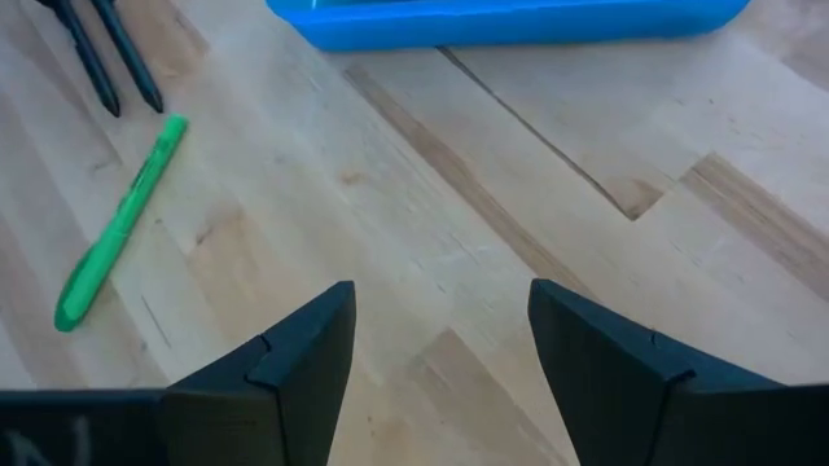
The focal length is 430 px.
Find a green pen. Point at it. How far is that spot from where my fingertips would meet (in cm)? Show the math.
Where the fingertips would meet: pixel (453, 303), depth ≈ 10.9 cm
Green pen: pixel (118, 227), depth ≈ 23.7 cm
Ahead = object depth - fingertip depth = 23.7 - 10.9 = 12.8 cm
Right of the fingertips ≈ -17.7 cm
Down from the fingertips ≈ -2.1 cm
Distance = √(ahead² + right² + down²) = √(12.8² + (-17.7)² + (-2.1)²) = 21.9 cm
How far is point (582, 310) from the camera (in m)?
0.087
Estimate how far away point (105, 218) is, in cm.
24.8
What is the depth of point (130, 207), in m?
0.239
